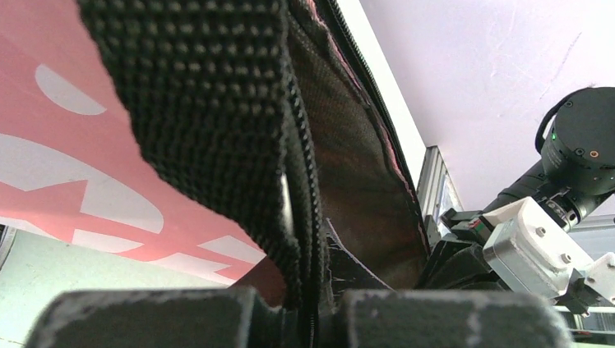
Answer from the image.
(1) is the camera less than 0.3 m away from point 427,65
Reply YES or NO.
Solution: NO.
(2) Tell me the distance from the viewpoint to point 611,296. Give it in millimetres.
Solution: Roughly 183 mm from the viewpoint.
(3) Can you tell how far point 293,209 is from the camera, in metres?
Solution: About 0.075 m from the camera.
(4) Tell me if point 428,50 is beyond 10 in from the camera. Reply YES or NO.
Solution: YES.
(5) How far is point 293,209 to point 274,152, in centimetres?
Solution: I get 1.5 cm.
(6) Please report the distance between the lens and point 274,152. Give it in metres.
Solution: Looks like 0.066 m.
